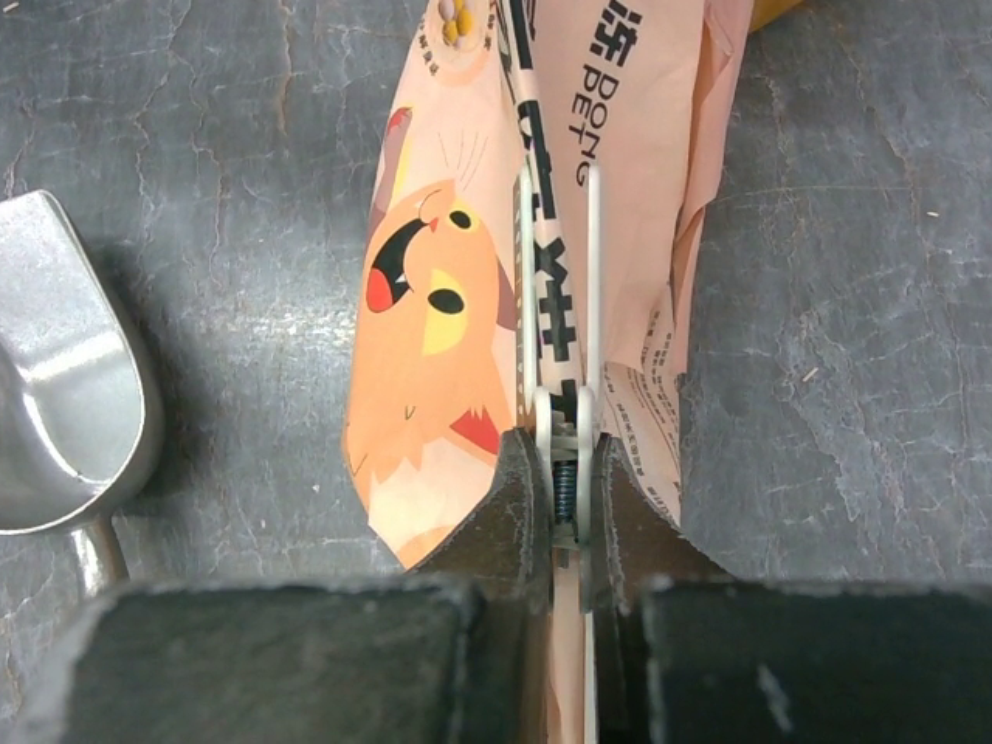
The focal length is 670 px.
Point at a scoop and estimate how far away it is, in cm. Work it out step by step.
Pixel: (45, 402)
Opposite edges: (45, 192), (45, 530)
Span in pixels = 530 - 192 = 338 px
Real span ≈ 13.8 cm
Depth = focal length · real span / span in pixels = 670 · 13.8 / 338 = 27.4 cm
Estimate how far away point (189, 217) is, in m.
0.307
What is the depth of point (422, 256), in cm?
19.9
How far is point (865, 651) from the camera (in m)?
0.032
